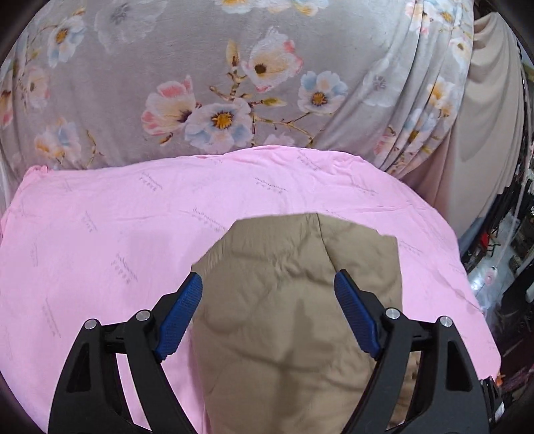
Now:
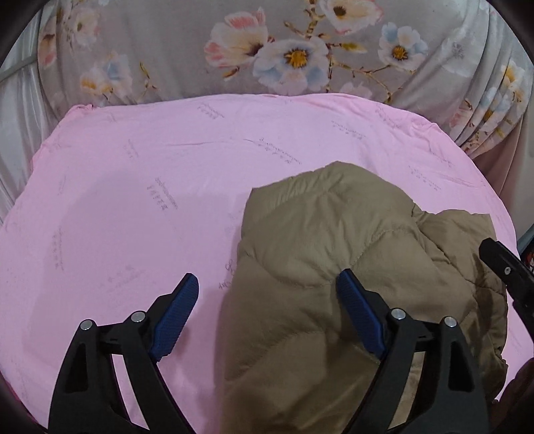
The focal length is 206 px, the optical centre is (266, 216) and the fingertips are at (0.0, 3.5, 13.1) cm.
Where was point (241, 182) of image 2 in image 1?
[181, 255]
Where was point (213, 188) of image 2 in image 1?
[161, 262]
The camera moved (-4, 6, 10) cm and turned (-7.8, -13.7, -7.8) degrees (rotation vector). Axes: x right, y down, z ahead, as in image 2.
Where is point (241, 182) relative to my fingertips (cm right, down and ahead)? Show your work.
In image 1: (181, 255)
Lens distortion: too large to triangulate
Estimated depth ≈ 33.1 cm
Right of the camera = (x − centre x) × depth / focal length = (241 − 266) × 33.1 / 206 = -4.0 cm
Down from the camera = (y − centre y) × depth / focal length = (182 − 216) × 33.1 / 206 = -5.5 cm
From the fingertips = (right, down, depth) − fingertips = (-4.0, -5.5, 33.1) − (0.0, 3.5, 13.1) = (-4.0, -9.0, 20.0) cm
Is that point where the fingertips would close? no
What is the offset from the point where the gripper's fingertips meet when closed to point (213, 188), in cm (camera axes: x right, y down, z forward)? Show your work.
In image 1: (161, 262)
Lens distortion: too large to triangulate
Estimated depth ≈ 32.1 cm
Right of the camera ≈ -8.5 cm
Down from the camera ≈ -4.4 cm
From the fingertips = (right, down, depth) − fingertips = (-8.5, -4.4, 32.1) − (0.0, 3.5, 13.1) = (-8.5, -7.9, 19.0) cm
Is that point where the fingertips would close? no
